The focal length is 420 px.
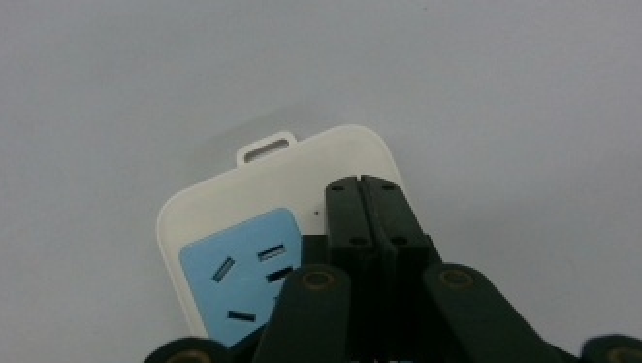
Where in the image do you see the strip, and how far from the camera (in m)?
[235,231], 0.117 m

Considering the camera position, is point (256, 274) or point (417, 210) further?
point (417, 210)

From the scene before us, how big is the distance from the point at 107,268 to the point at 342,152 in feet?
0.316

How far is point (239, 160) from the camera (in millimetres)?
148

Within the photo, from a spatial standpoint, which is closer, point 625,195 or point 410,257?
point 410,257

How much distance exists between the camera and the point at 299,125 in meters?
0.147

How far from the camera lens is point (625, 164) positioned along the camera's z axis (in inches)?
5.48

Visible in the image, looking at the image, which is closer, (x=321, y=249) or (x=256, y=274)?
(x=321, y=249)

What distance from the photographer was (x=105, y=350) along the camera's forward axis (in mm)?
149

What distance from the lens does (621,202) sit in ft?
0.455

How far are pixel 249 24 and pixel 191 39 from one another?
0.022 metres

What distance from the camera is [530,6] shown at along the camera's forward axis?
144 millimetres

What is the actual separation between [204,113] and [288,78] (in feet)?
0.105

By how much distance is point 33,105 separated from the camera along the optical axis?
0.506ft

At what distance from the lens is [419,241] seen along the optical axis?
0.078 metres

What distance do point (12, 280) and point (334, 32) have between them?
14.6 cm

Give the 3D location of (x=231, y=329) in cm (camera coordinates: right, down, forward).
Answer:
(-2.5, 4.1, 11.6)

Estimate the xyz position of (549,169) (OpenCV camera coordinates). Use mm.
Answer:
(77, -4, 141)
